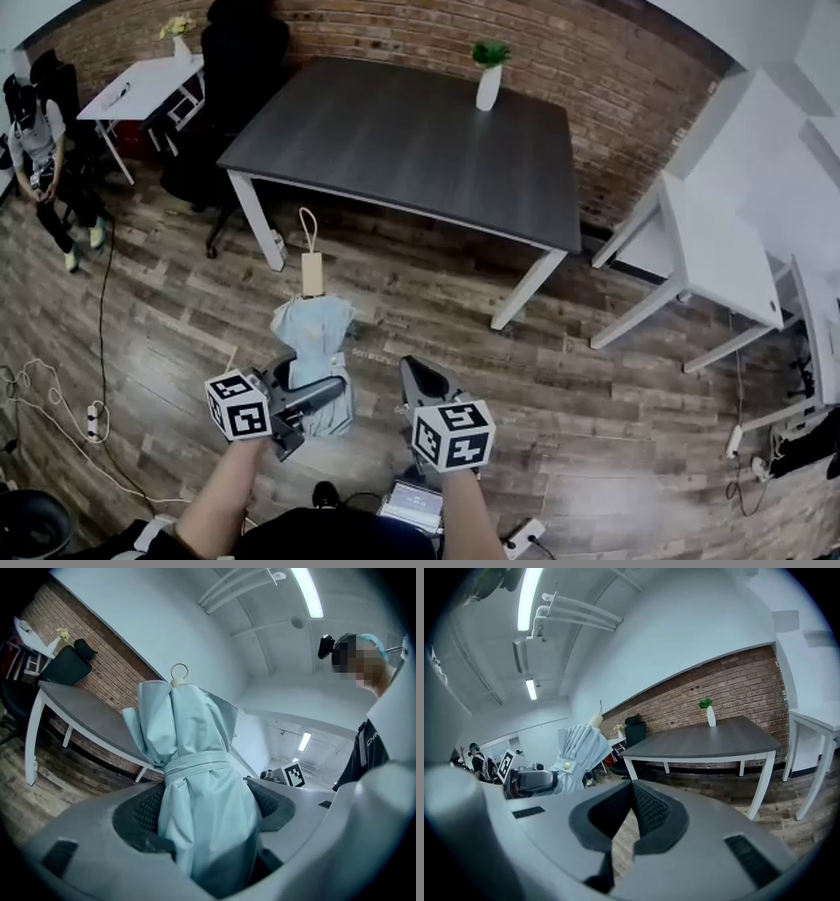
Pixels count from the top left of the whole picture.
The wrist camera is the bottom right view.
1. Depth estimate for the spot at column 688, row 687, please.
That's 1087 millimetres.
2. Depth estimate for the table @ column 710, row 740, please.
That's 589 millimetres.
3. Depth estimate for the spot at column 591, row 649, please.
That's 1951 millimetres.
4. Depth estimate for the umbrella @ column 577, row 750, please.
That's 168 millimetres.
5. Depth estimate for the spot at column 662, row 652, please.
That's 1022 millimetres.
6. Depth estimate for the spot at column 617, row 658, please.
That's 1532 millimetres.
